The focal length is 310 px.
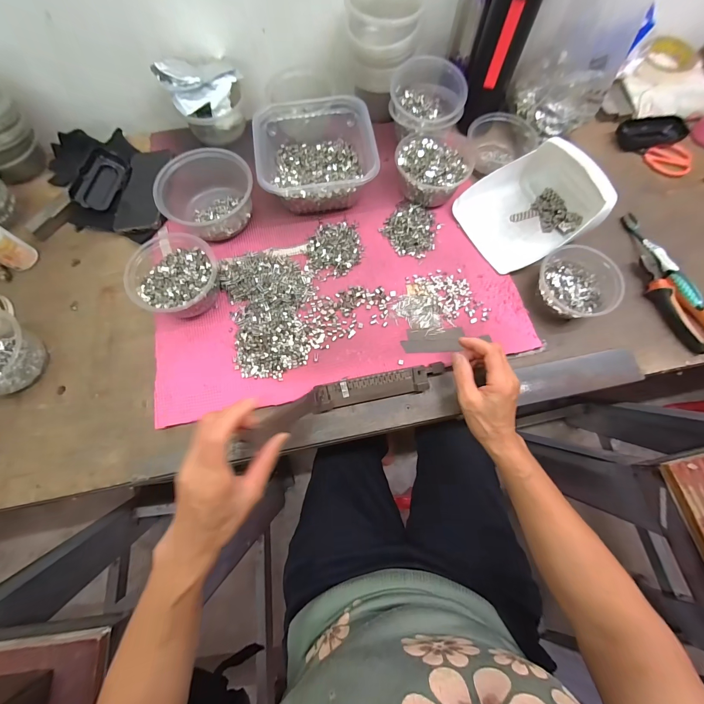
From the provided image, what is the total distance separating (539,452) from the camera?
667 mm

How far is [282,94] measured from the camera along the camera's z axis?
52.0 cm

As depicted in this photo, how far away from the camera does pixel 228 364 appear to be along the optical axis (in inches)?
16.86

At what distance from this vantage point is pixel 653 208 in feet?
1.687

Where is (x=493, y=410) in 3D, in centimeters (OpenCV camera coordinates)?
(16.0, 6.6, 35.6)

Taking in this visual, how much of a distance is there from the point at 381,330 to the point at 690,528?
485 mm

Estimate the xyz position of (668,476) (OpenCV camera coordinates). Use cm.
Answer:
(43.6, 17.2, 43.3)

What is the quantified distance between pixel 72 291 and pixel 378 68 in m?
0.581

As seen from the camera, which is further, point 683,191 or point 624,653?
point 683,191

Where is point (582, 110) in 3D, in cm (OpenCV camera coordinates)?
(37.7, -39.7, 51.5)

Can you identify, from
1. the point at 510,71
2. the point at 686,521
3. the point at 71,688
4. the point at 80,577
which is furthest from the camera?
the point at 80,577

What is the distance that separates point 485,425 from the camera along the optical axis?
362 mm

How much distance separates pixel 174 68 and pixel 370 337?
1.718ft

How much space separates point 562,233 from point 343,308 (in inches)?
14.39

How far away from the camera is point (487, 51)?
45.9cm

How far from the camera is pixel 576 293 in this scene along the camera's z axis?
0.448 m

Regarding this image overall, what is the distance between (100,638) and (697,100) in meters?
1.228

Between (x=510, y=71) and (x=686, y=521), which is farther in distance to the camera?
(x=510, y=71)

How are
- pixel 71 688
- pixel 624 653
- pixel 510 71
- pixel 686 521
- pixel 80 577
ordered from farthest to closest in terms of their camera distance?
pixel 80 577
pixel 510 71
pixel 686 521
pixel 71 688
pixel 624 653

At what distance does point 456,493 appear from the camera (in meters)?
0.538

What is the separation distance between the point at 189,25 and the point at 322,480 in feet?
2.513

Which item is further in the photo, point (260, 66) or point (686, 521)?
point (260, 66)

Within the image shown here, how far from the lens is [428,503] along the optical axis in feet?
1.817
